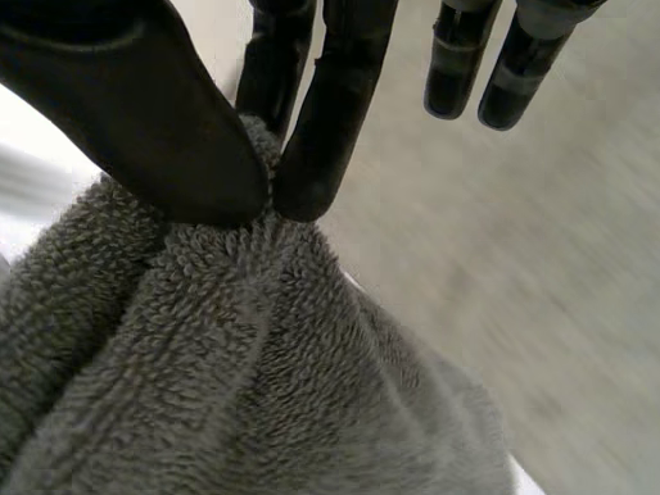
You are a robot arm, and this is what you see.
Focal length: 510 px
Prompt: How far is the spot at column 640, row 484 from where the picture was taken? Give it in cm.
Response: Approximately 53.6 cm

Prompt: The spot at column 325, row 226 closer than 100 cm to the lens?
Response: Yes

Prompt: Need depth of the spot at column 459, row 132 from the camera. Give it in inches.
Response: Approximately 28.2 in

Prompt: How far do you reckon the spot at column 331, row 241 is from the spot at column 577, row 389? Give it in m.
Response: Approximately 0.394 m

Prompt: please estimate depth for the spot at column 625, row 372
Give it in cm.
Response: Approximately 56.0 cm

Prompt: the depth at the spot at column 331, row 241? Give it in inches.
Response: Approximately 31.8 in

